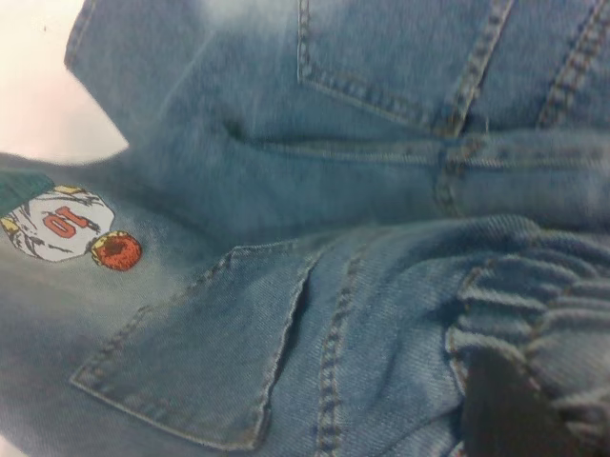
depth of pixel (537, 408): 9.8 cm
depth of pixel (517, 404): 9.9 cm
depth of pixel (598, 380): 10.8 cm
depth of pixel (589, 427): 10.8 cm
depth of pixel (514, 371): 11.2 cm
